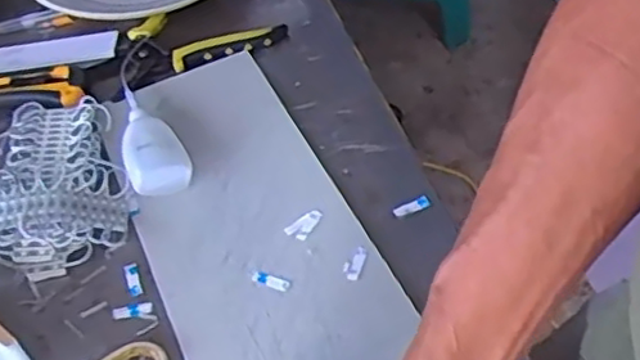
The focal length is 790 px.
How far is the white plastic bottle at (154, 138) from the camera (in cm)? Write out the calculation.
Edge pixels: (125, 88), (176, 192)
Real span across the view ≈ 8.7 cm
Span in pixels = √((176 − 125)² + (192 − 88)²) = 116 px
Depth = focal length × real span / span in pixels = 790 × 8.7 / 116 = 59.2 cm
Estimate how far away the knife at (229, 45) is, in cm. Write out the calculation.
Edge pixels: (170, 62), (287, 27)
Real span across the view ≈ 10.5 cm
Span in pixels = √((287 − 170)² + (62 − 27)²) = 122 px
Depth = focal length × real span / span in pixels = 790 × 10.5 / 122 = 68.0 cm
